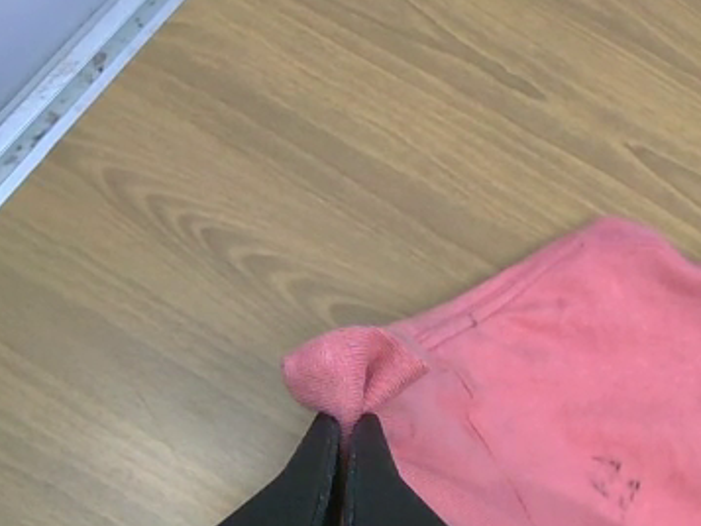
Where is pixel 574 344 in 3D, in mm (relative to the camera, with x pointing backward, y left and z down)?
(-350, -104, 38)

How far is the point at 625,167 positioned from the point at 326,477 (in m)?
0.343

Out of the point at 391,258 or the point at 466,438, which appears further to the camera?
the point at 391,258

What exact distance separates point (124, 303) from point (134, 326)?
0.036 feet

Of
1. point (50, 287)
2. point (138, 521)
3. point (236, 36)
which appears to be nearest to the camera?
point (138, 521)

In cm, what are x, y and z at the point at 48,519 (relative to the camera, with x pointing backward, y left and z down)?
(-29.0, 11.6, 9.8)

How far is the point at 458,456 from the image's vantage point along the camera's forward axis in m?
0.321

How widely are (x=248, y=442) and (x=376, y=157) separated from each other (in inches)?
5.89

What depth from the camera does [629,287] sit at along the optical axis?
36.1 centimetres

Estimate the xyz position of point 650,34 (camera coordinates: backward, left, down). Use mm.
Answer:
(-443, -171, -130)

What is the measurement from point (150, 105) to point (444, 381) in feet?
0.605

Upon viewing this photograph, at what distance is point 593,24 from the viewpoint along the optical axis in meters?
0.437

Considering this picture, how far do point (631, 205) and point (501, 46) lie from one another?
0.109 m

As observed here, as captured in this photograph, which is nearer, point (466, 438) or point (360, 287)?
point (466, 438)

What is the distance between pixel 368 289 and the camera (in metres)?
0.351

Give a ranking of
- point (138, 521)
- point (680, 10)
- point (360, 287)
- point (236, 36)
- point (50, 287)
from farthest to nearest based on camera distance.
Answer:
1. point (680, 10)
2. point (236, 36)
3. point (360, 287)
4. point (50, 287)
5. point (138, 521)

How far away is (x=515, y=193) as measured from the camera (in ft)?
1.265

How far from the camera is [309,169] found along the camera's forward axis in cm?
36.8

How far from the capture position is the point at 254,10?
15.54 inches

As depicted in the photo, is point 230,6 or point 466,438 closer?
point 466,438

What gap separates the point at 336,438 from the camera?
0.128 metres

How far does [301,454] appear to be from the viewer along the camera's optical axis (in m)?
0.118

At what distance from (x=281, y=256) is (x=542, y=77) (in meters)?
0.177
